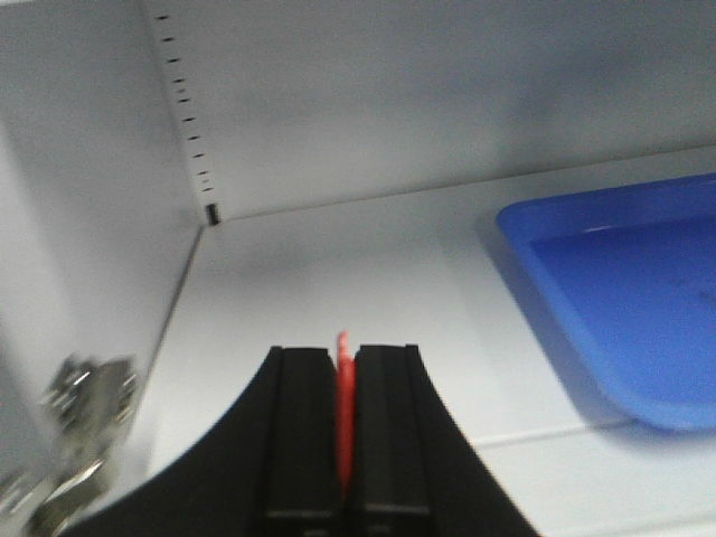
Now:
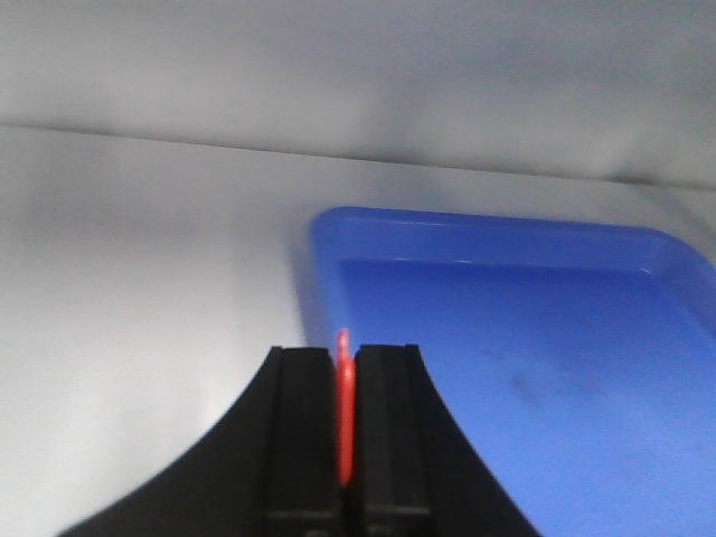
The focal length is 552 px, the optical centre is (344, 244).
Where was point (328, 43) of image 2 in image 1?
[476, 94]
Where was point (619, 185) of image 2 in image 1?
out of view
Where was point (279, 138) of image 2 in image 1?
[455, 177]
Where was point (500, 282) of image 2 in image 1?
[676, 231]
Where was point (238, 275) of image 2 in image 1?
[452, 268]
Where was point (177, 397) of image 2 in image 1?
[432, 341]
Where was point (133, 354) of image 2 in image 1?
[396, 322]
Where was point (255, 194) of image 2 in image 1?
[448, 218]
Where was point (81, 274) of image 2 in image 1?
[348, 287]
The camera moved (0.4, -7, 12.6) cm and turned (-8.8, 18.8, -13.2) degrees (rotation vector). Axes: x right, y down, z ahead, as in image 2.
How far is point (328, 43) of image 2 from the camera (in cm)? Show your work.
In image 1: (476, 94)
Lens distortion: small
With the camera's turn undone = (476, 94) rotated by (8.8, -18.8, 13.2) degrees = (337, 20)
Shift in y = 20 − 43 = -23 px
Pixels from centre = 20 − 244 = -224 px
Depth = (focal length × move down − pixels from centre × move ahead) / shift = (552 × (-7) − (-224) × 12.6) / (-23) = (-3864 − (-2822.4)) / (-23) = -1041.6 / (-23) = 45.3 cm
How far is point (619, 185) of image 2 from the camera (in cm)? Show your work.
In image 1: out of view, so can't triangulate
Estimated depth ≈ 60.4 cm
